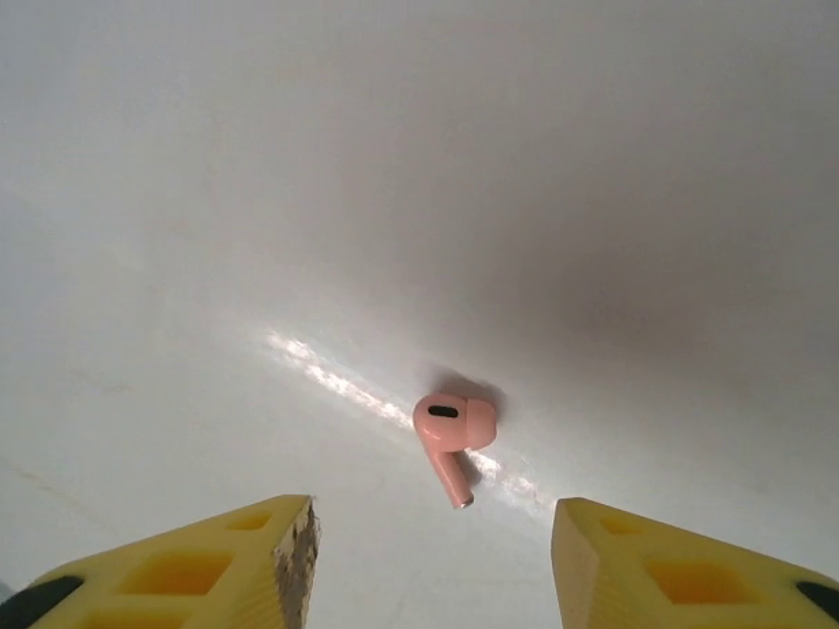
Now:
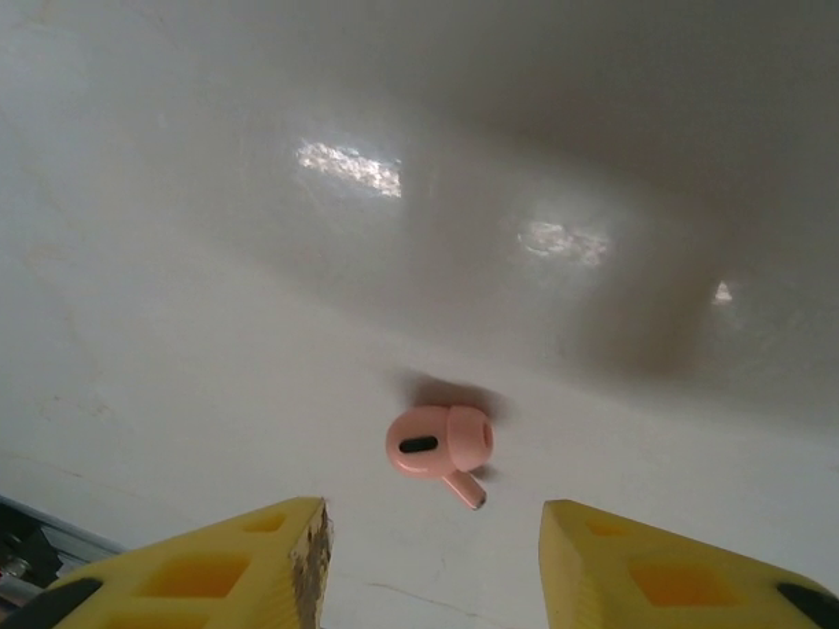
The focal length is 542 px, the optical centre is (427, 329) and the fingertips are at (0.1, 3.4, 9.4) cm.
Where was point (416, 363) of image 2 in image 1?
[441, 356]
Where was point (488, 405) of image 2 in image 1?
[496, 404]
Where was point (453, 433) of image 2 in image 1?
[472, 411]
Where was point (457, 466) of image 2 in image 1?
[468, 441]
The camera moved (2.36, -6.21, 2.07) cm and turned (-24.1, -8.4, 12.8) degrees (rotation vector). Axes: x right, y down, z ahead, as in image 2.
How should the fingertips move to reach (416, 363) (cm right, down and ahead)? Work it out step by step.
In image 1: (441, 356)
Lens distortion: small
Corrected for the turn = (441, 356) rotated by (24.1, 8.4, -12.8) degrees = (505, 105)
Disparity in y = 105 - 363 = -258 px
Pixels from centre = 105 - 329 = -224 px
Depth = (focal length * move down - pixels from centre * move ahead) / disparity = (542 * (-6.21) - (-224) * 2.07) / (-258) = (-3365.82 - (-463.68)) / (-258) = -2902.14 / (-258) = 11.2 cm
Right of the camera = (x - centre x) * depth / focal length = (416 - 427) * 11.2 / 542 = -0.2 cm
Down from the camera = (y - centre y) * depth / focal length = (363 - 329) * 11.2 / 542 = 0.7 cm
From the fingertips = (right, down, depth) - fingertips = (-0.2, 0.7, 11.2) - (0.1, 3.4, 9.4) = (-0.3, -2.7, 1.8) cm
Would the fingertips close on that exact spot? no
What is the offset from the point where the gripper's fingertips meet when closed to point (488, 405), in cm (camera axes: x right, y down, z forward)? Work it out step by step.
In image 1: (496, 404)
Lens distortion: small
Corrected for the turn = (496, 404) rotated by (24.1, 8.4, -12.8) degrees = (573, 143)
Disparity in y = 143 - 405 = -262 px
Pixels from centre = 143 - 329 = -186 px
Depth = (focal length * move down - pixels from centre * move ahead) / disparity = (542 * (-6.21) - (-186) * 2.07) / (-262) = (-3365.82 - (-385.02)) / (-262) = -2980.8 / (-262) = 11.4 cm
Right of the camera = (x - centre x) * depth / focal length = (488 - 427) * 11.4 / 542 = 1.3 cm
Down from the camera = (y - centre y) * depth / focal length = (405 - 329) * 11.4 / 542 = 1.6 cm
From the fingertips = (right, down, depth) - fingertips = (1.3, 1.6, 11.4) - (0.1, 3.4, 9.4) = (1.2, -1.8, 2.0) cm
Would the fingertips close on that exact spot? no
